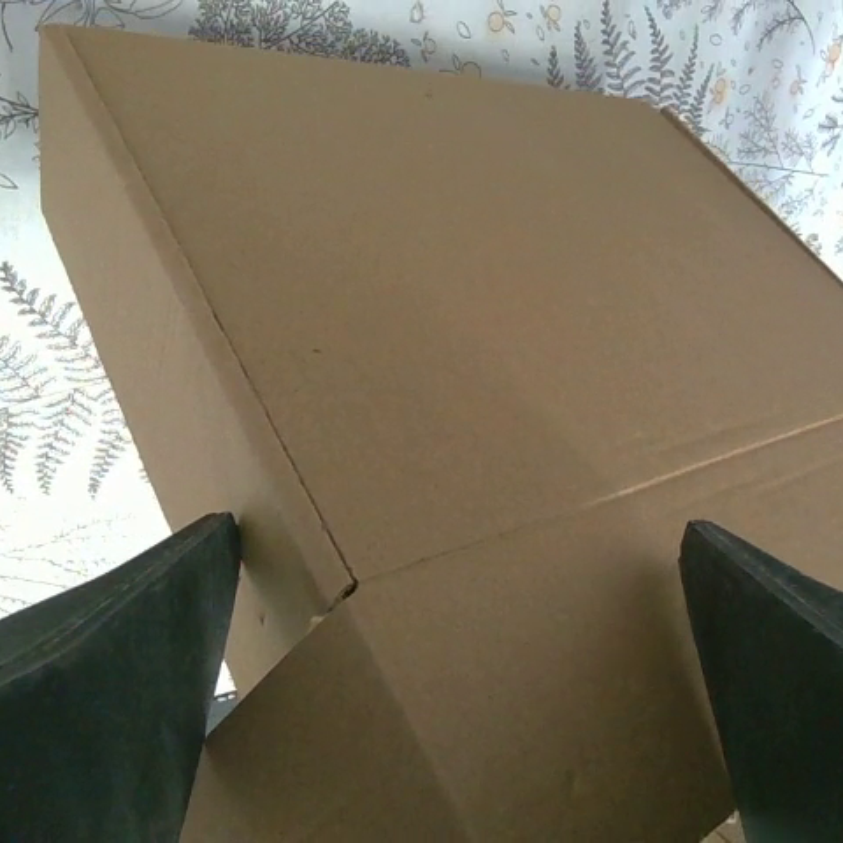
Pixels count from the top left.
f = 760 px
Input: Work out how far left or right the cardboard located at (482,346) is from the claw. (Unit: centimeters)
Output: 0.3 centimetres right.
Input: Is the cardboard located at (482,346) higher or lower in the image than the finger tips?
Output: Higher.
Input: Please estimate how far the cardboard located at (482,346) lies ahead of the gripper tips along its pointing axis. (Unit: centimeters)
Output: 5.0 centimetres.
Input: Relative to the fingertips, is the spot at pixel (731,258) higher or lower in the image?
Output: Higher.
